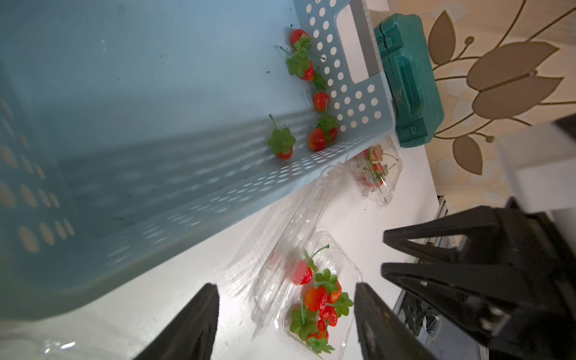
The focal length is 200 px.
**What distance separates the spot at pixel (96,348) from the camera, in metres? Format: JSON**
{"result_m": 0.118}

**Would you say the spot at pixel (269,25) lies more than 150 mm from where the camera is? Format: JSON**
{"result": true}

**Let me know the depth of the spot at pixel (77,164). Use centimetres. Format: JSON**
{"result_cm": 12.1}

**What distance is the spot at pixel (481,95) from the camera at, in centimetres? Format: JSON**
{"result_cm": 49.7}

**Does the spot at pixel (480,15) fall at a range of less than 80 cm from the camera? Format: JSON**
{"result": true}

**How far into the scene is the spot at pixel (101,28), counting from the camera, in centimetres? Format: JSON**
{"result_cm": 13.6}

